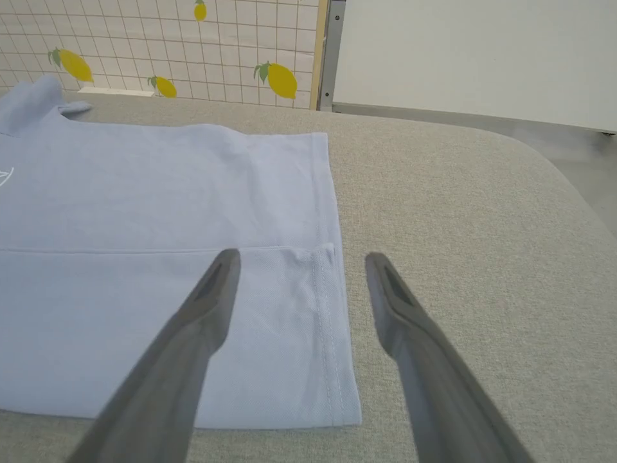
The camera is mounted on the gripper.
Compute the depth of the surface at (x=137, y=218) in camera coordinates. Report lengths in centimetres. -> about 25.2 cm
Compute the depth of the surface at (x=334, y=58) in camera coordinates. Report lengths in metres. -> about 0.957 m
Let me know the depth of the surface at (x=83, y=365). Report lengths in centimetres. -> about 17.9 cm
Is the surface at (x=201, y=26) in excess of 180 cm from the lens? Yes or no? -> no
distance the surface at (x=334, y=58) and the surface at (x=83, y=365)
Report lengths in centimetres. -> about 100.7 cm
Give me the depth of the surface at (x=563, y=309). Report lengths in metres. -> about 0.239 m
